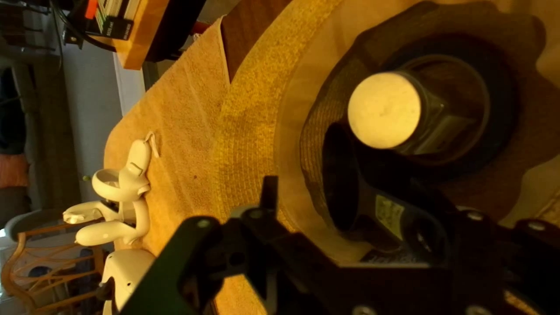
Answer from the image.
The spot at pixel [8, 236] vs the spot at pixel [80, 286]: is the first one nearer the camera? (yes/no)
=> No.
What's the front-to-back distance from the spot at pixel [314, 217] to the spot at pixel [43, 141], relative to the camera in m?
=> 3.3 meters.
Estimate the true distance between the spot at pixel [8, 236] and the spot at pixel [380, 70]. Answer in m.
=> 4.2 meters.
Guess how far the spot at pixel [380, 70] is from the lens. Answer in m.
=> 0.3 meters.
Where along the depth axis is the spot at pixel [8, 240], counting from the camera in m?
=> 3.4 meters.
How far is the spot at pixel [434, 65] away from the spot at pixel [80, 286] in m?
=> 2.6 meters.
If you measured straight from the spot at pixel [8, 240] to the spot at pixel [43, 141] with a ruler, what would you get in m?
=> 1.1 meters.
